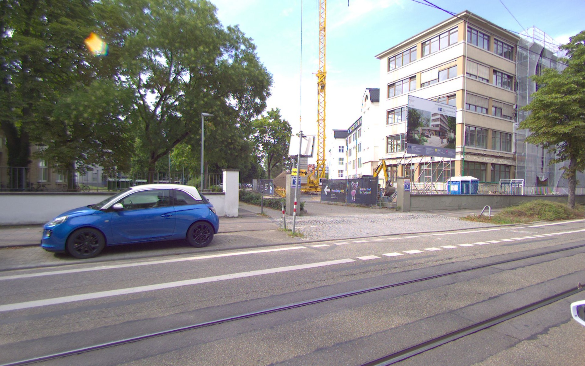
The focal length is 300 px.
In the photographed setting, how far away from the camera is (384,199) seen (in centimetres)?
2072

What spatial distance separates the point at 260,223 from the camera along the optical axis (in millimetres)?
10873

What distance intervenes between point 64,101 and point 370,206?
17.5 meters

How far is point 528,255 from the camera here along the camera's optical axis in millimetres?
6594

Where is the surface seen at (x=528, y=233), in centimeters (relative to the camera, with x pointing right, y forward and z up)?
(785, 1005, -155)

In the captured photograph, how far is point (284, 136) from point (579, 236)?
112 ft

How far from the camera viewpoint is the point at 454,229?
432 inches

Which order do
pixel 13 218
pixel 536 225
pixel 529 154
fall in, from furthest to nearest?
pixel 529 154, pixel 536 225, pixel 13 218

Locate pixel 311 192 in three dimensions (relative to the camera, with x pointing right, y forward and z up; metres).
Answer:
(2.30, 40.48, -0.96)

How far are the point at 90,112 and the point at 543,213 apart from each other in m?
24.3

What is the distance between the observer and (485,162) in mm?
38483

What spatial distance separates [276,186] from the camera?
43698 mm

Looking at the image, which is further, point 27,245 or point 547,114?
point 547,114

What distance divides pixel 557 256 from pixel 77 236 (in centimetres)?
1021

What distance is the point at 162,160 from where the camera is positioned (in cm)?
5136

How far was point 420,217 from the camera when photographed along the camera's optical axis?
1459 cm

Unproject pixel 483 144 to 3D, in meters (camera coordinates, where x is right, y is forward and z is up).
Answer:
(24.29, 38.54, 5.02)

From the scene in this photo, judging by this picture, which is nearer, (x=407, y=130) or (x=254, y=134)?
(x=407, y=130)

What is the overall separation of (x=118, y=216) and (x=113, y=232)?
340 millimetres

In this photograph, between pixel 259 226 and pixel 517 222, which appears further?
pixel 517 222

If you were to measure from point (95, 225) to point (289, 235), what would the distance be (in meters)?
4.82

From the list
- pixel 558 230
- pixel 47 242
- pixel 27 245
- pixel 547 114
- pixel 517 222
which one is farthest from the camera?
pixel 547 114

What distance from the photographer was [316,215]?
44.3ft
